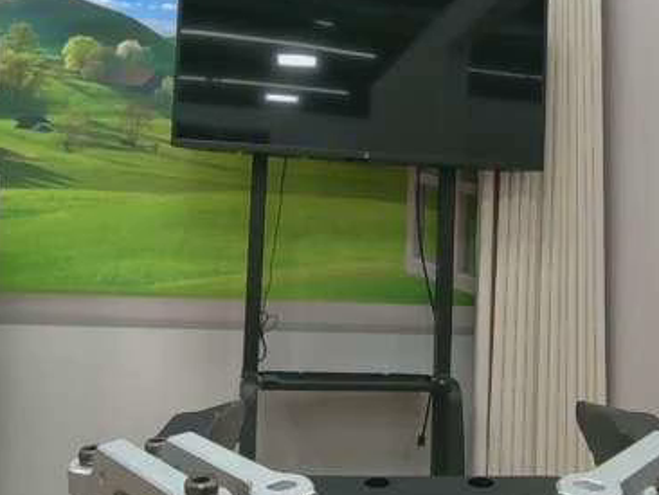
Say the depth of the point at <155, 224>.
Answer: 6.5 feet
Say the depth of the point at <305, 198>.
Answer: 6.6 feet
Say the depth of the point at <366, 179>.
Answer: 6.7 feet
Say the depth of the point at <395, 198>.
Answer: 6.7 feet
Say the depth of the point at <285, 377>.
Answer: 6.2 feet
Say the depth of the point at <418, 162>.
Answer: 5.9 feet
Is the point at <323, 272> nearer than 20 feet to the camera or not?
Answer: Yes
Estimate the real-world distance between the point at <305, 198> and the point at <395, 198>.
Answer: 0.9 feet
